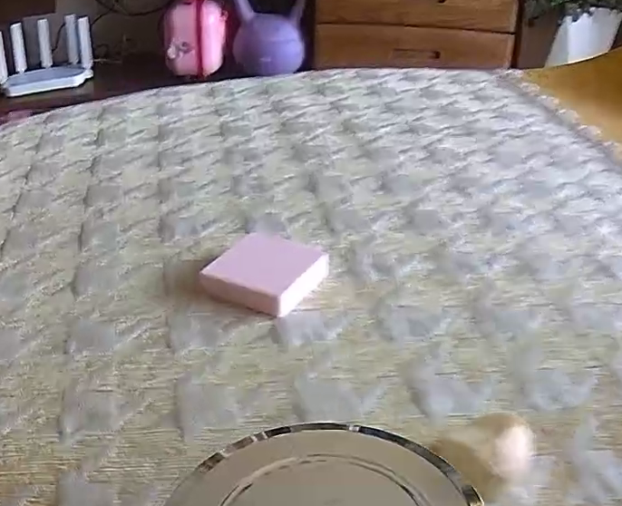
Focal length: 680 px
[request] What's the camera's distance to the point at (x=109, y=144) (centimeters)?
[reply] 45.2
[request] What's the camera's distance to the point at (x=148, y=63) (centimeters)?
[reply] 173.8
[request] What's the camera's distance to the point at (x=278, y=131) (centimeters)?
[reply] 47.0
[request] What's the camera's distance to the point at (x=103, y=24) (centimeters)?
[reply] 181.0
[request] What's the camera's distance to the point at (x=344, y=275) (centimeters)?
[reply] 31.5
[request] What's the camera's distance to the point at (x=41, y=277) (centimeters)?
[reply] 31.3
